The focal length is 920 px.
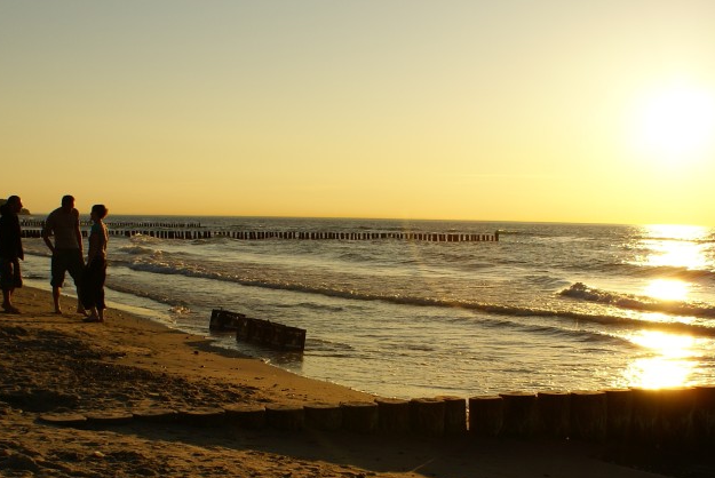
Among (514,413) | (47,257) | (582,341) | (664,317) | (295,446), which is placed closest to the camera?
(295,446)

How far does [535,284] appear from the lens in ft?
128

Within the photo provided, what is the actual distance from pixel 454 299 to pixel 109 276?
14180mm

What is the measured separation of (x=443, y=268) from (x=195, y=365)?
37.4 meters

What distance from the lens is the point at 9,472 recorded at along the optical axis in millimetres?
6101

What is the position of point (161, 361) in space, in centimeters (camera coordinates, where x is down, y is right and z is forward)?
(168, -267, 1239)

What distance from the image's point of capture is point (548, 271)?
160 feet

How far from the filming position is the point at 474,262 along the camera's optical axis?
56.9 metres

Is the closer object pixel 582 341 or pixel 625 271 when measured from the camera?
pixel 582 341

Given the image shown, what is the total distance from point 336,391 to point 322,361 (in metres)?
3.01

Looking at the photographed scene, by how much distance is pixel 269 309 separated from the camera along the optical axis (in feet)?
77.7

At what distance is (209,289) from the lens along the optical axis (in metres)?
29.9

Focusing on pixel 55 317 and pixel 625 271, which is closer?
pixel 55 317

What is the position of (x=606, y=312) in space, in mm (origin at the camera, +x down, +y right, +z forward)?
(2236, 7458, 27414)

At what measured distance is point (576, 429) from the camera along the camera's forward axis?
9.45 m

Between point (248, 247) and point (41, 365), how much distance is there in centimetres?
6369

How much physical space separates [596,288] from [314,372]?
1060 inches

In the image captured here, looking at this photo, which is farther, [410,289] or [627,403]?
[410,289]

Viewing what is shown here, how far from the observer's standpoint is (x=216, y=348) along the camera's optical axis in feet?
50.5

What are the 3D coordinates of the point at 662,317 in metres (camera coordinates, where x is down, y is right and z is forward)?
(2.33, 8.95, 26.87)

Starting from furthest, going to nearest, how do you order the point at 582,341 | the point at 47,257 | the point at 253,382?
1. the point at 47,257
2. the point at 582,341
3. the point at 253,382

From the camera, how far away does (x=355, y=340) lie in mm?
17865

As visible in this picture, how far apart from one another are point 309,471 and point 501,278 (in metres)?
36.0
